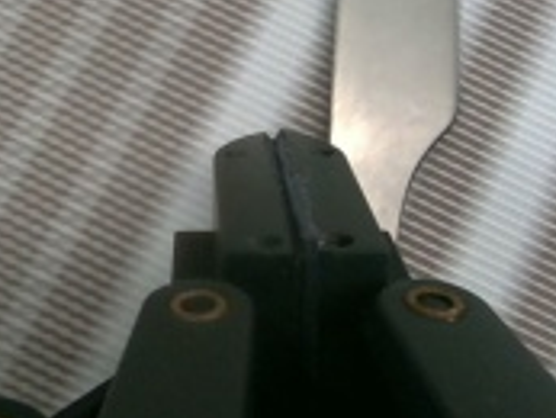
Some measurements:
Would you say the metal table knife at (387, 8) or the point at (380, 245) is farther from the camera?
metal table knife at (387, 8)
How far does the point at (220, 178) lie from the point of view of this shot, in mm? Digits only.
91
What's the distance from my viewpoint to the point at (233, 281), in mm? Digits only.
77
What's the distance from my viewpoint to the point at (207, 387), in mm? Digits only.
60
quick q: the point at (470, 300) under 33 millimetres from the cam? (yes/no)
no
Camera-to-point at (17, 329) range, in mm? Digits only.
105
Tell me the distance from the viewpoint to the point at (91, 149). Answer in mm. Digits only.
110
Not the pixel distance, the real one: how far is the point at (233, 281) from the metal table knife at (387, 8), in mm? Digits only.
65
